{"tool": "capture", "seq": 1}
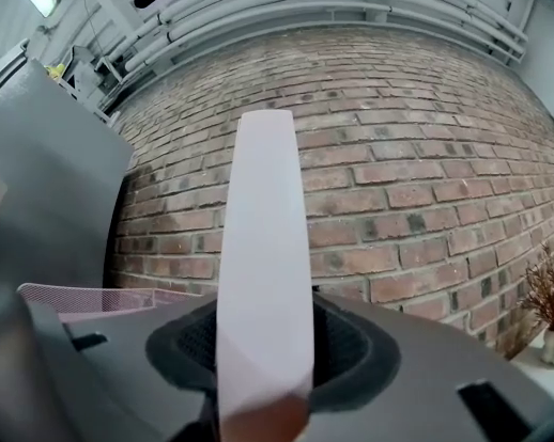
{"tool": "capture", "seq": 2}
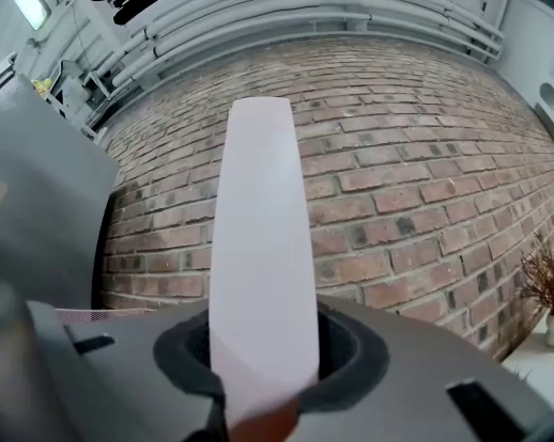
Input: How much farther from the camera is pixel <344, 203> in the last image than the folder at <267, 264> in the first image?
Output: 234mm.
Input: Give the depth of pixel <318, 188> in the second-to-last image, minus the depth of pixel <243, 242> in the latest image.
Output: 248mm.
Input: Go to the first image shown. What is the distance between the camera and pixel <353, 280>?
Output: Approximately 269mm.
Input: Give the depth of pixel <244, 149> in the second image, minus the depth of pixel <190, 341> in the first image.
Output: 38mm.
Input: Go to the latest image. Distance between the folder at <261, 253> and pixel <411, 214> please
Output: Approximately 347mm.
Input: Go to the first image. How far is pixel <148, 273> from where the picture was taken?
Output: Approximately 361mm.
